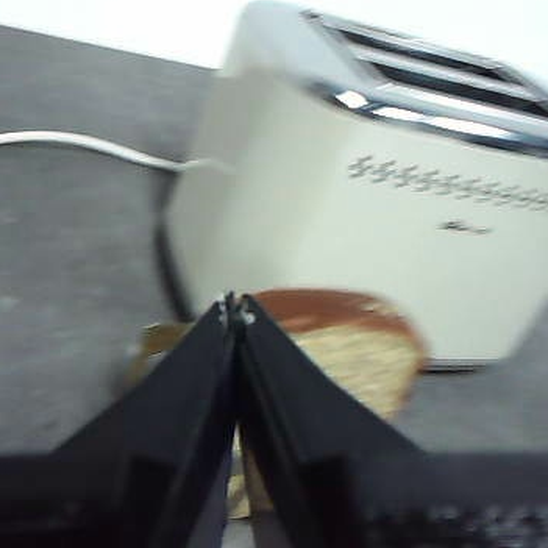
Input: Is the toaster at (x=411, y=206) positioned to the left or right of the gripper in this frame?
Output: right
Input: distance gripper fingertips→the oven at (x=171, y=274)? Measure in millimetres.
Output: I can't answer that: there isn't an oven in the photo.
